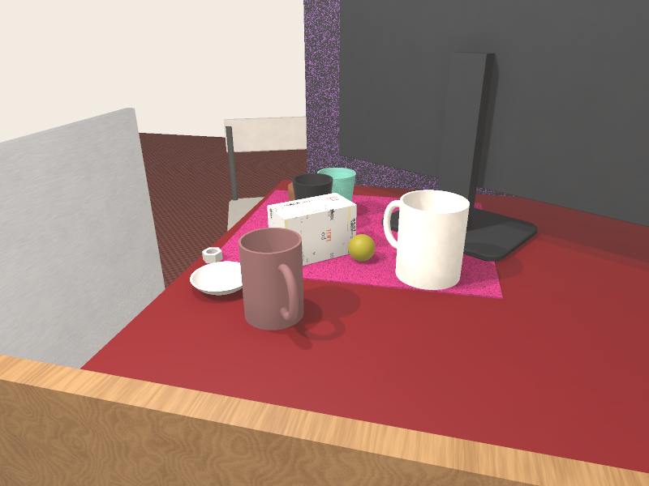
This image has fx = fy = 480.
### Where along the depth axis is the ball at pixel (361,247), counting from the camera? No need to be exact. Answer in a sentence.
The ball at pixel (361,247) lies at roughly 69 centimeters from the camera.

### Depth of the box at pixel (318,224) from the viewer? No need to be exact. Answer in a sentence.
Looking through the camera, the box at pixel (318,224) is about 69 centimeters away.

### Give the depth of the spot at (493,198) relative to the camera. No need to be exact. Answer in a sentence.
Measured from the camera, the spot at (493,198) is 96 centimeters away.

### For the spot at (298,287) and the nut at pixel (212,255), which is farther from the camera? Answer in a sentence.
Between the spot at (298,287) and the nut at pixel (212,255), the greater distance from the camera belongs to the nut at pixel (212,255).

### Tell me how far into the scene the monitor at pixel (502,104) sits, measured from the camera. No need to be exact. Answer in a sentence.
The z-distance from the camera to the monitor at pixel (502,104) is 70 centimeters.

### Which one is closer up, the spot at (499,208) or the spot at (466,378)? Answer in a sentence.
Of the spot at (466,378) and the spot at (499,208), the one nearer the lens is the spot at (466,378).

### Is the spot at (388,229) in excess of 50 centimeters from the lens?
Yes

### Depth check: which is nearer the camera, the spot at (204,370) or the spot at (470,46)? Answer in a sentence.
When the spot at (204,370) and the spot at (470,46) are compared by distance to the camera, the closer is the spot at (204,370).

